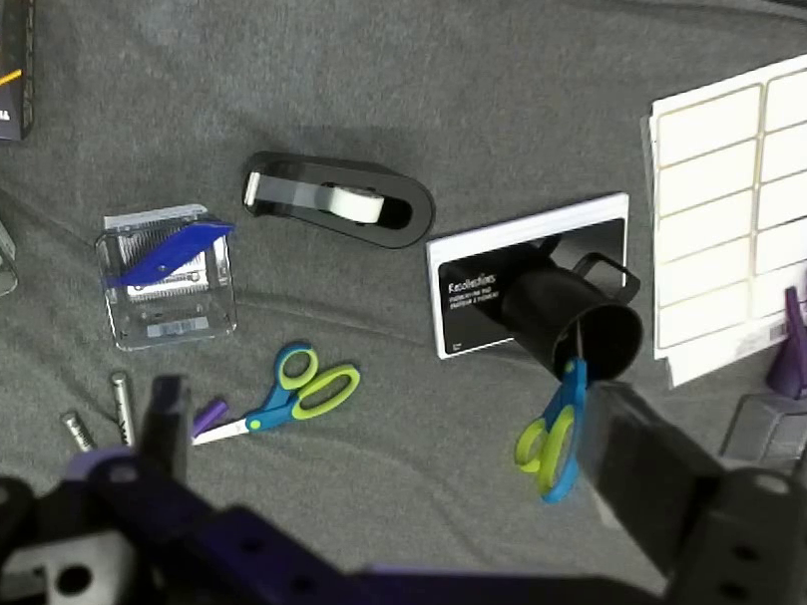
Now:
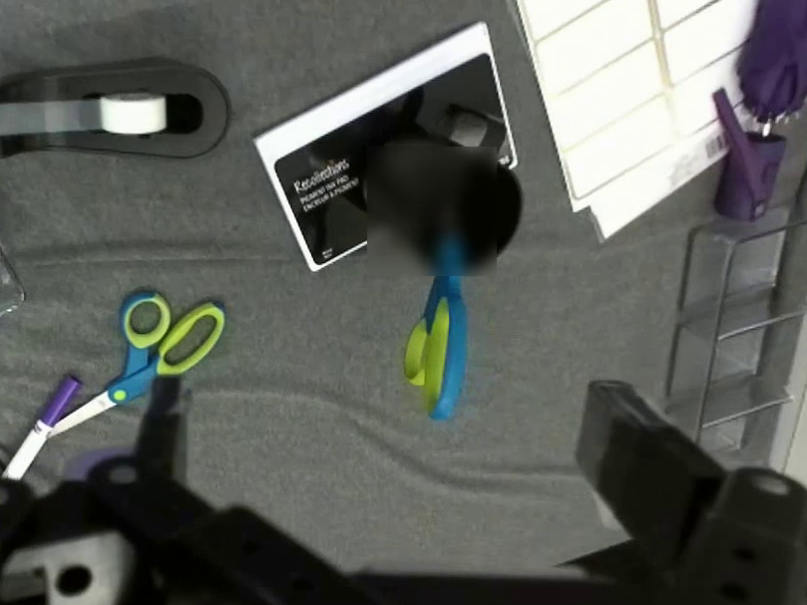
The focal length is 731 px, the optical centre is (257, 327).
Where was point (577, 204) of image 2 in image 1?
[658, 353]
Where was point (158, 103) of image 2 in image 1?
[378, 201]
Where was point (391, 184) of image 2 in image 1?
[529, 303]
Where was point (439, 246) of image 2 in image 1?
[570, 361]
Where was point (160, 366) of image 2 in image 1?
[295, 408]
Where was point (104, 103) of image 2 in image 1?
[336, 191]
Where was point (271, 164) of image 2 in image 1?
[436, 266]
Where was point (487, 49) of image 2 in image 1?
[624, 215]
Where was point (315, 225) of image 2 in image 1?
[452, 321]
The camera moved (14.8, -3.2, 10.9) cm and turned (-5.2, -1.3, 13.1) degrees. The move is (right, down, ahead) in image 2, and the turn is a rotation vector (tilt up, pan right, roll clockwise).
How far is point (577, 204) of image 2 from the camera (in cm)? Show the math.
Match in image 1: (658, 353)
Lens distortion: small
With the camera's turn undone = (658, 353) rotated by (5.2, 1.3, -13.1) degrees = (670, 192)
Shift in x = 670 − 577 = 93 px
Pixels from centre = 670 − 257 = 413 px
Depth = (focal length × move right − pixels from centre × move ahead) / shift = (731 × 14.8 − 413 × 10.9) / 93 = (10818.8 − 4501.7) / 93 = 6317.1 / 93 = 67.9 cm
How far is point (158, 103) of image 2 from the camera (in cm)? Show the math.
Match in image 1: (378, 201)
Lens distortion: small
With the camera's turn undone = (378, 201) rotated by (5.2, 1.3, -13.1) degrees = (358, 104)
Shift in x = 358 − 158 = 200 px
Pixels from centre = 358 − 257 = 101 px
Depth = (focal length × move right − pixels from centre × move ahead) / shift = (731 × 14.8 − 101 × 10.9) / 200 = (10818.8 − 1100.9) / 200 = 9717.9 / 200 = 48.6 cm
